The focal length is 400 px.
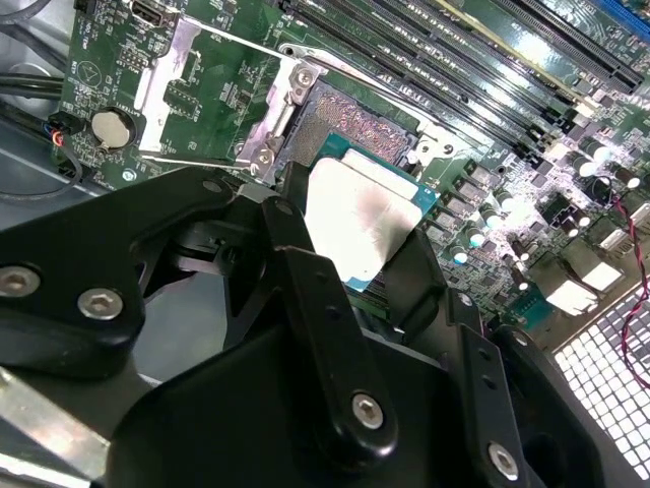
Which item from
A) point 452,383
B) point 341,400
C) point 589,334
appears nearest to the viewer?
point 341,400

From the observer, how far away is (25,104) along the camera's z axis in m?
0.229

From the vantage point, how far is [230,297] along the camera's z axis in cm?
10.6

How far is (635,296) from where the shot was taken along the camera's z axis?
0.206 meters

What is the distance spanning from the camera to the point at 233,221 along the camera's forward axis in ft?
0.338

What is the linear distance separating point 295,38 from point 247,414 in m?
0.175

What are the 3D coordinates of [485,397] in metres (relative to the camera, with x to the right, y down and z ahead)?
(0.032, 0.030, 0.078)

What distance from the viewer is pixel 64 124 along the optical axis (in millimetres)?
204

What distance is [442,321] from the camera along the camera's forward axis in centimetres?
10.9

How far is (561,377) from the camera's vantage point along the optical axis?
101 millimetres

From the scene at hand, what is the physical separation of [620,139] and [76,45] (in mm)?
276

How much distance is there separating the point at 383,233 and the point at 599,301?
15.3cm

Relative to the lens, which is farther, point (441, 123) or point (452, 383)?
point (441, 123)

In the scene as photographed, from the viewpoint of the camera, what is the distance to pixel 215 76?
0.654ft

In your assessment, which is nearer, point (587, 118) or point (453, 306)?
point (453, 306)

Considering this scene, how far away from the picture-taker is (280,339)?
76mm

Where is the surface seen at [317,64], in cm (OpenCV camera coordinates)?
(-0.3, -8.4, 19.1)

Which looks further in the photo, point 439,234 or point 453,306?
point 439,234

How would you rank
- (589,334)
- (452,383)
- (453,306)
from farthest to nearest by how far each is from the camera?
(589,334) > (453,306) > (452,383)

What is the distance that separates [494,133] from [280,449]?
192mm

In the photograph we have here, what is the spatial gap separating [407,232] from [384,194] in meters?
0.018

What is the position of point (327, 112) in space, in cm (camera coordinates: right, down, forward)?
(0.2, -6.5, 20.3)

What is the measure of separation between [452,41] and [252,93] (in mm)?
98
